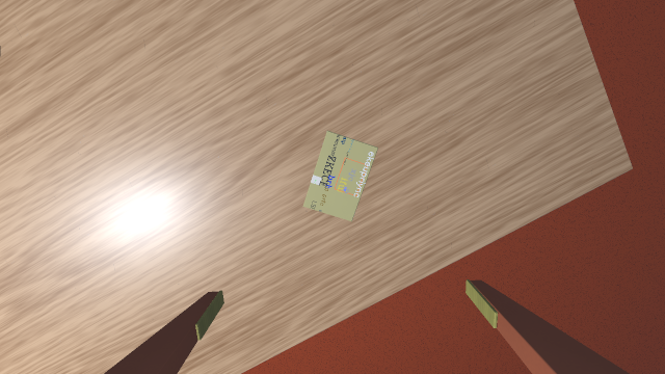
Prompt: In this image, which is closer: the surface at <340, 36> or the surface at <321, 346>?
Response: the surface at <340, 36>

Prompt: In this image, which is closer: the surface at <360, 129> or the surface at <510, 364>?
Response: the surface at <360, 129>

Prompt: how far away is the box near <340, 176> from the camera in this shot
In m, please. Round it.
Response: 0.35 m

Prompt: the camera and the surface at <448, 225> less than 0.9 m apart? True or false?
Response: true

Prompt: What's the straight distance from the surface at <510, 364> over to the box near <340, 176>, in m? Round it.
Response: 1.69 m

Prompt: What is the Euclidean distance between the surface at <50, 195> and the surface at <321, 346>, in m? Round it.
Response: 1.32 m

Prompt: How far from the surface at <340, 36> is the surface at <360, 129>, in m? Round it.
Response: 0.11 m

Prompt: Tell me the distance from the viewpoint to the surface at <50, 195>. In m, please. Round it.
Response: 0.37 m

